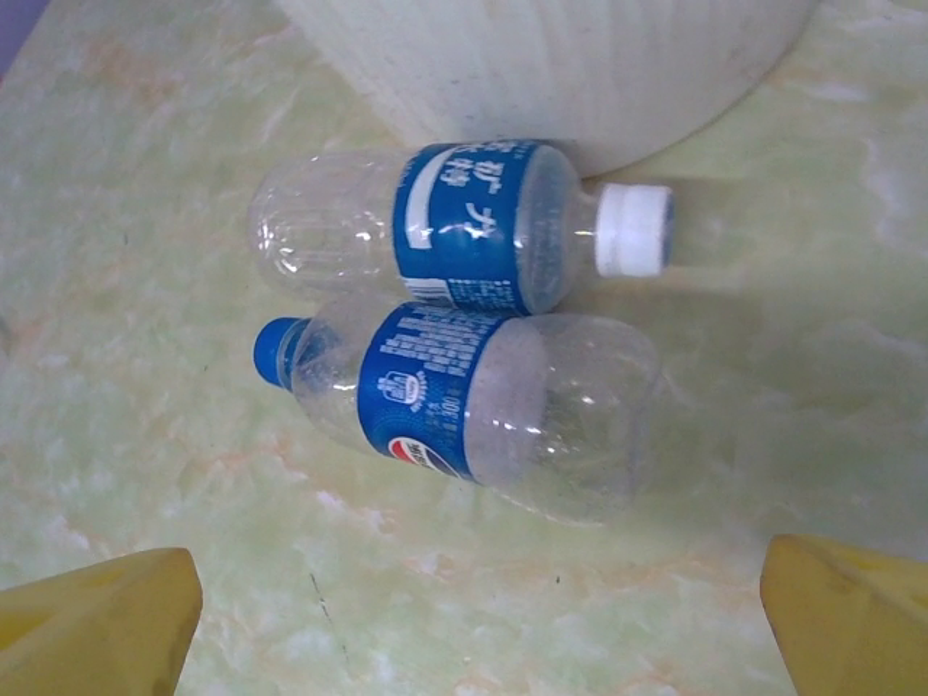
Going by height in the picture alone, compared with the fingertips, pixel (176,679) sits lower.
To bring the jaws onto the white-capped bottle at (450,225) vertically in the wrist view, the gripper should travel 3.1 centimeters up.
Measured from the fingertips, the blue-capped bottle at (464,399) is 7.3 centimeters away.
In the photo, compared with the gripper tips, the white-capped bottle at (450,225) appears higher.
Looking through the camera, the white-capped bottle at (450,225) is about 18.4 centimeters away.
